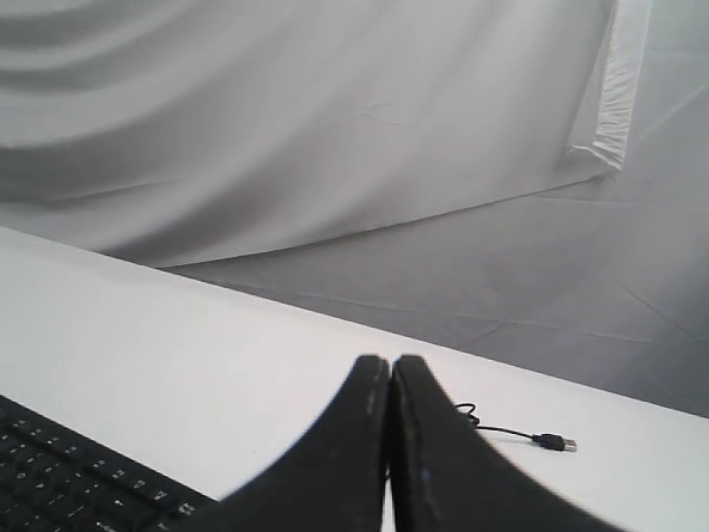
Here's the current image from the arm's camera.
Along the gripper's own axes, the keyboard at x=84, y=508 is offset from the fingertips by nineteen centimetres left, twenty-one centimetres down and twenty centimetres forward.
